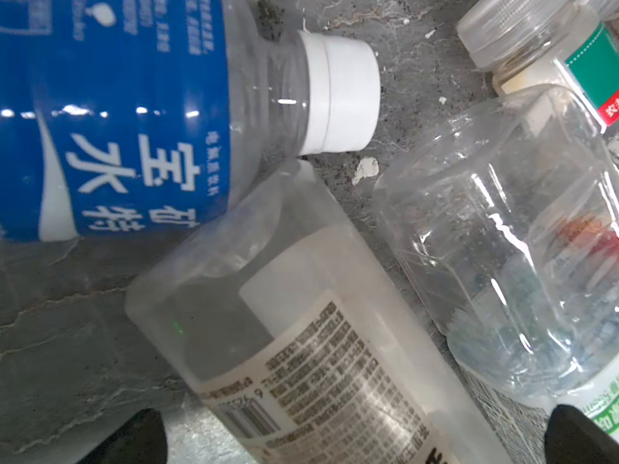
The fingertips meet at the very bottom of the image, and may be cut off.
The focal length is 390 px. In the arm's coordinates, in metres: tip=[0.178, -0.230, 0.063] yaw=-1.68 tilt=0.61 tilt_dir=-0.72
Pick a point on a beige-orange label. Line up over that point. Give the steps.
Beige-orange label: at (330, 377)
Where the gripper would land: (354, 440)
Offset right in the picture ≈ -0.008 m
Offset up in the picture ≈ 0.016 m
Picture right, in the arm's axes = (cos(yaw), sin(yaw)) = (cos(-1.68), sin(-1.68)) = (-0.109, -0.994)
Picture up, in the arm's axes = (-sin(yaw), cos(yaw)) = (0.994, -0.109)
Move = offset right * picture right + offset up * picture up = -0.008 * (-0.109, -0.994) + 0.016 * (0.994, -0.109) = (0.017, 0.006) m
New position = tip + move = (0.178, -0.230) + (0.017, 0.006) = (0.195, -0.224) m
Distance to move = sqrt(0.017^2 + 0.006^2) = 0.018 m
Lined up to begin with (within 0.02 m)? 0.018 < 0.02, so yes
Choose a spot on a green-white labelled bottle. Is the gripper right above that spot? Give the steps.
Green-white labelled bottle: at (587, 305)
Where the gripper would land: (354, 440)
Offset right in the picture ≈ 0.070 m
Offset up in the picture ≈ 0.026 m
Picture right, in the arm's axes = (cos(yaw), sin(yaw)) = (cos(-1.68), sin(-1.68)) = (-0.109, -0.994)
Picture up, in the arm's axes = (-sin(yaw), cos(yaw)) = (0.994, -0.109)
Move = offset right * picture right + offset up * picture up = 0.070 * (-0.109, -0.994) + 0.026 * (0.994, -0.109) = (0.018, -0.072) m
New position = tip + move = (0.178, -0.230) + (0.018, -0.072) = (0.196, -0.302) m
Distance to move = sqrt(0.018^2 + (-0.072)^2) = 0.074 m
Lined up (within 0.02 m)? 0.074 >= 0.02, so no
